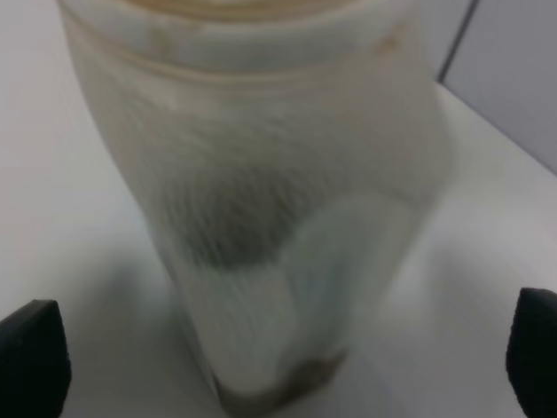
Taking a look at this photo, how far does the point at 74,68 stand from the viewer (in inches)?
9.38

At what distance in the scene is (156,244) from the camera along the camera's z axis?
0.190 metres

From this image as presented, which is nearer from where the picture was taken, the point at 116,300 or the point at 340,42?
the point at 116,300

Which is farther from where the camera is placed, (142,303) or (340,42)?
(340,42)

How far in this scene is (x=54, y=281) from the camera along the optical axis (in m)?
0.184

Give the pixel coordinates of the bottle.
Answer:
(261, 201)

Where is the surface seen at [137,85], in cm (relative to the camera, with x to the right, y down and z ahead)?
(-6.0, -5.2, 23.0)

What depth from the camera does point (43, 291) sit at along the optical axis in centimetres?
18.2

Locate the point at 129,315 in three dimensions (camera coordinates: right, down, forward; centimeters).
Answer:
(-4.9, 3.5, 17.8)

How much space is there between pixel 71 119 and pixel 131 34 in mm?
51

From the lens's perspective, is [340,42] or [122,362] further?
[340,42]

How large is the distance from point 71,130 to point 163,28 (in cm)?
6.4

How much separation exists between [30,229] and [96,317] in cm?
4.4

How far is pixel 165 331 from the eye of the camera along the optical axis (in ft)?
0.573

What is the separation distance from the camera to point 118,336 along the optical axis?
17.4 centimetres

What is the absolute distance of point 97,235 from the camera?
19.3cm

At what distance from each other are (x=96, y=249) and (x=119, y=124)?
57mm

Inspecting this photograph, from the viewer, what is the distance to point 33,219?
0.196 meters
